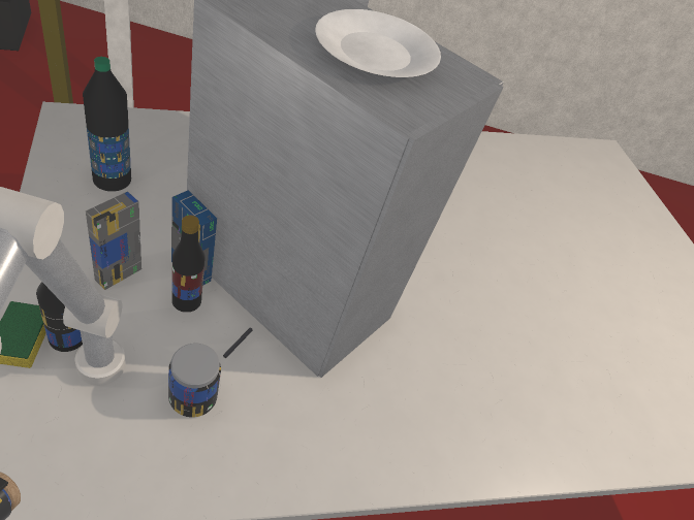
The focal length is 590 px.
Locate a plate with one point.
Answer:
(378, 42)

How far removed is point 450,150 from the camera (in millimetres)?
860

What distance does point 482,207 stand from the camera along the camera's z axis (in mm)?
1601

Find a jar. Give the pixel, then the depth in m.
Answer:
(193,380), 0.944 m

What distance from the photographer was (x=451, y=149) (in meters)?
0.861

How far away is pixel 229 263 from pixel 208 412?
292 mm

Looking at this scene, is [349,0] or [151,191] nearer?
[349,0]

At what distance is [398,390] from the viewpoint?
1162mm

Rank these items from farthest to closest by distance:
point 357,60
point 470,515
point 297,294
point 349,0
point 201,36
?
point 470,515 → point 297,294 → point 349,0 → point 201,36 → point 357,60

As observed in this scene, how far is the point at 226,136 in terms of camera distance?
37.96 inches

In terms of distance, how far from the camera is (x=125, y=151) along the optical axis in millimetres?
1277

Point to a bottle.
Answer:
(188, 267)

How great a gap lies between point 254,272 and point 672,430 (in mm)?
910

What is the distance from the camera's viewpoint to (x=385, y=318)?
1242mm

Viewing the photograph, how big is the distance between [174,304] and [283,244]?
0.309 metres

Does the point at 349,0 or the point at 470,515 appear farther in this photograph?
the point at 470,515

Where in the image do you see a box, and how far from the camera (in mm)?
[115,239], 1078 mm

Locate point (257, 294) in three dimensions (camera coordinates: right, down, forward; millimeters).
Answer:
(-175, 68, 1142)

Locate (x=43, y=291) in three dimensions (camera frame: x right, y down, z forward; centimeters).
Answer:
(-50.0, 5.2, 93.6)

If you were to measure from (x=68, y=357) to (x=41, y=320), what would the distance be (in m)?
0.083

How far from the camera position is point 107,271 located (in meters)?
1.121
